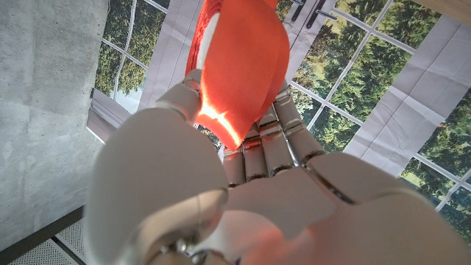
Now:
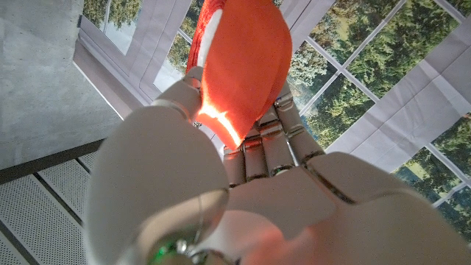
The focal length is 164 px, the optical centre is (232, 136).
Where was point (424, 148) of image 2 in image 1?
[413, 158]
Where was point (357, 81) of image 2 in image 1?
[340, 110]
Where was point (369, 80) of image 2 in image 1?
[350, 108]
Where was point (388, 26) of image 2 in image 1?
[356, 64]
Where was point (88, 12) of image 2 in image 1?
[99, 85]
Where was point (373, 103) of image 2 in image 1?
[359, 126]
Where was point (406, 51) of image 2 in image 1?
[375, 81]
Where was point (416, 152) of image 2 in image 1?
[407, 162]
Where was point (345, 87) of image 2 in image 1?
[332, 116]
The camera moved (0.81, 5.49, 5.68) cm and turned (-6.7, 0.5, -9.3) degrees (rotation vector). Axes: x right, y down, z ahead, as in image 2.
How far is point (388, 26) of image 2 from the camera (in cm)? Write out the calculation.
Same point in image 1: (356, 64)
Lens distortion: small, but non-square pixels can throw off triangulation
Depth ≈ 37.3 cm
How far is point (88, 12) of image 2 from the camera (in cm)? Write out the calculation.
Same point in image 1: (99, 85)
Lens distortion: small, but non-square pixels can throw off triangulation
Depth ≈ 62.9 cm
